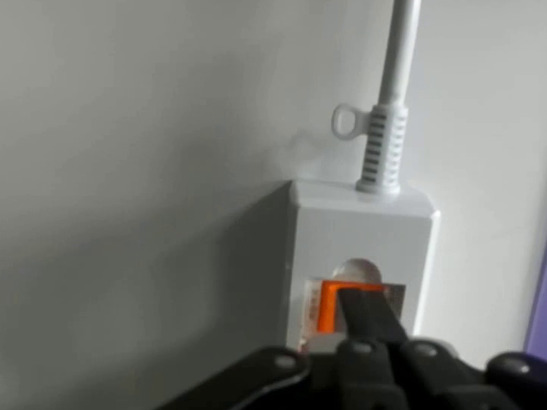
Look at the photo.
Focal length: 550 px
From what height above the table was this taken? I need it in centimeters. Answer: ~21.6 centimeters
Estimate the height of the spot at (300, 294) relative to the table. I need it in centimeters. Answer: ~3.8 centimeters
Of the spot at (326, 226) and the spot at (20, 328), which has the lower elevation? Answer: the spot at (20, 328)
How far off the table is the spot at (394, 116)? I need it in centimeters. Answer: ~2.3 centimeters
